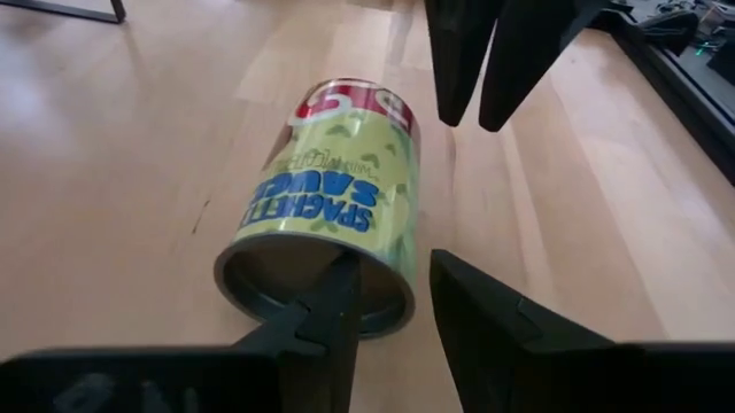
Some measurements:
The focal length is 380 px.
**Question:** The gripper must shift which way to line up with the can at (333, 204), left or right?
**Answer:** Left

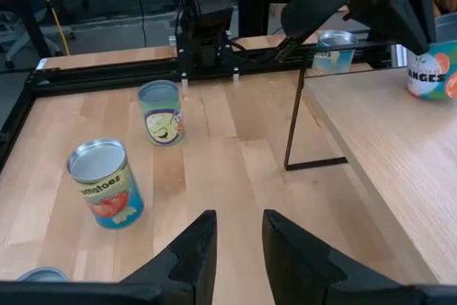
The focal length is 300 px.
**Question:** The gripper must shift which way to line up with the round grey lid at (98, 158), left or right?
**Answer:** Left

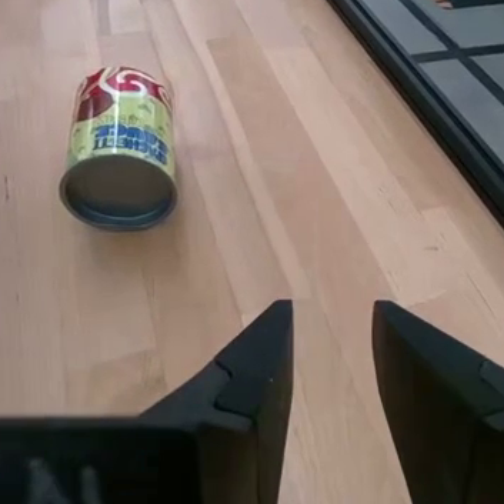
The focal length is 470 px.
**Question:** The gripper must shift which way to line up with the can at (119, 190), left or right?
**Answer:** Left

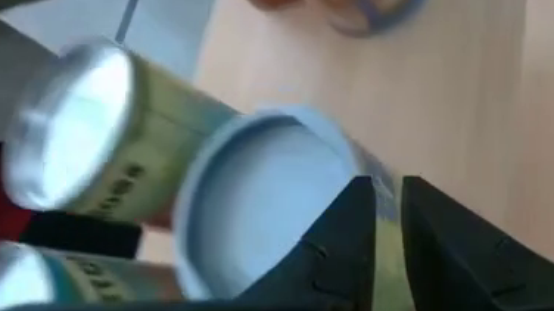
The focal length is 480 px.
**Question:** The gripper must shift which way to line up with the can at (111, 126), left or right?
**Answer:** Left

